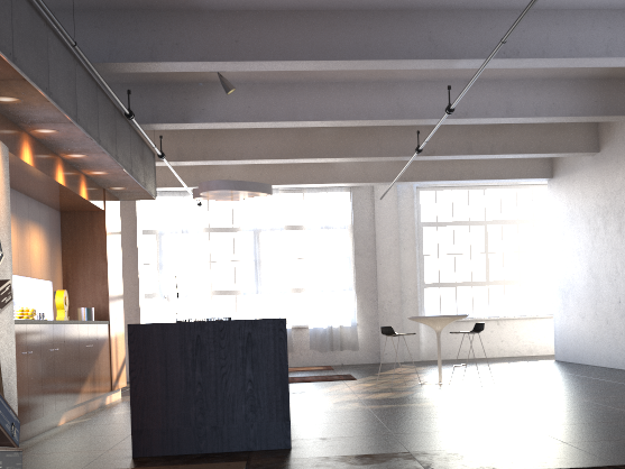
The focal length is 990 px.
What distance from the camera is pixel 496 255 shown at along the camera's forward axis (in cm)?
2151

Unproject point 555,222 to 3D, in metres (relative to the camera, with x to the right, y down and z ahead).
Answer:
(4.58, -0.23, 18.45)

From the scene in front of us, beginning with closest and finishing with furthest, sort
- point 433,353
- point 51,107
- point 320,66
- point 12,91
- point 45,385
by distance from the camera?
point 12,91 → point 51,107 → point 45,385 → point 320,66 → point 433,353

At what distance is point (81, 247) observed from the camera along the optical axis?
42.1 ft

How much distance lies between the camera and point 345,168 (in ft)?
60.8

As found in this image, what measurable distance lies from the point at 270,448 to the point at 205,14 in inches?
180

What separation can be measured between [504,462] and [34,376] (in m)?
4.71

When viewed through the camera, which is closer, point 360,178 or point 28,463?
point 28,463

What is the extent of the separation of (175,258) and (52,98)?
43.1 feet

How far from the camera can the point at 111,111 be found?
35.3ft

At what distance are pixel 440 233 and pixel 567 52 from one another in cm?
1172

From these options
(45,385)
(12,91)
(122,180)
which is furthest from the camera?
(122,180)

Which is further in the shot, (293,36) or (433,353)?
(433,353)

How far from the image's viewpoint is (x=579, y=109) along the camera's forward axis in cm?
1288

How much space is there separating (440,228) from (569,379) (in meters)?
8.74

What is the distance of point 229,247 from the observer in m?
21.2

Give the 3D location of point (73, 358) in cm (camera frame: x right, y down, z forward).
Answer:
(-248, 130, 1060)

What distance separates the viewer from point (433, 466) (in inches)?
236

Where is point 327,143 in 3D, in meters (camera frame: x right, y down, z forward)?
(0.24, -1.42, 15.68)

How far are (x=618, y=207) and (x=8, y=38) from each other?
411 inches

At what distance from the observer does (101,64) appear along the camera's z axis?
32.4 ft

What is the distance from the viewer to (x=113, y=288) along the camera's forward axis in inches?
519

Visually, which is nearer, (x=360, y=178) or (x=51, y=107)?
(x=51, y=107)
